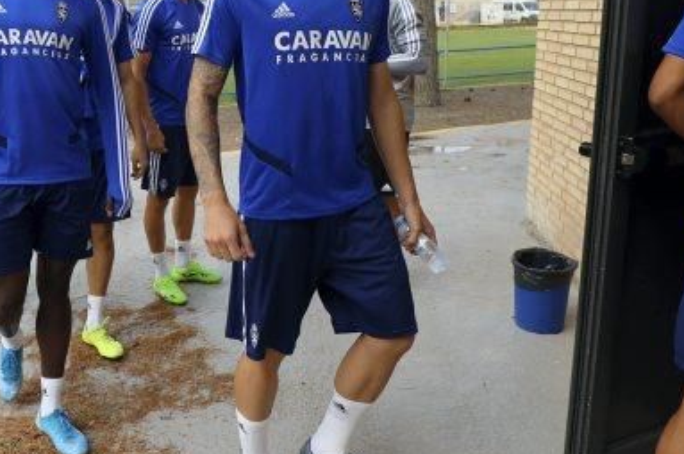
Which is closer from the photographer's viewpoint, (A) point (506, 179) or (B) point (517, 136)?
(A) point (506, 179)

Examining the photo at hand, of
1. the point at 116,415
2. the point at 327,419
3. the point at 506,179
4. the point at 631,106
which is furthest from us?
the point at 506,179

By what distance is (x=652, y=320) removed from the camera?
2532 mm

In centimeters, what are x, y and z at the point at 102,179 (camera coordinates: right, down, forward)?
(-101, -20, 310)

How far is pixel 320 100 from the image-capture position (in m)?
2.21

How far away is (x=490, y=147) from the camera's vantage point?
8.72m

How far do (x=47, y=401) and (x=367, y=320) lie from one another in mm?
1409

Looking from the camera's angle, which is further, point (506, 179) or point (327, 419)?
point (506, 179)

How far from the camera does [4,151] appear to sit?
2673 millimetres

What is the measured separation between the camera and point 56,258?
2.84 metres

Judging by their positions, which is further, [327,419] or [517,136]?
[517,136]

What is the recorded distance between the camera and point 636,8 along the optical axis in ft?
6.91

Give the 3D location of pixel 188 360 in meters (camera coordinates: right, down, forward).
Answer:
(-0.75, 0.64, 3.67)

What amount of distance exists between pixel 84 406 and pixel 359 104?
1874 mm

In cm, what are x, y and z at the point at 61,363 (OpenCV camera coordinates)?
(-111, 54, 294)

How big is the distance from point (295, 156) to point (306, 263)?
1.13 ft

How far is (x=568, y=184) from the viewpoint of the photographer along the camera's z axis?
4886 mm

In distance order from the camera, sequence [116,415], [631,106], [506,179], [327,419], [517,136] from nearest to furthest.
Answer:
1. [631,106]
2. [327,419]
3. [116,415]
4. [506,179]
5. [517,136]

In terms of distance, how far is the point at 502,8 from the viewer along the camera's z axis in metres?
35.4

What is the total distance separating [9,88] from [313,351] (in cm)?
192

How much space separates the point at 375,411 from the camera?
3240 millimetres

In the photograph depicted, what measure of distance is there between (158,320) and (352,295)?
203 centimetres

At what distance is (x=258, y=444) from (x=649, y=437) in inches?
50.9
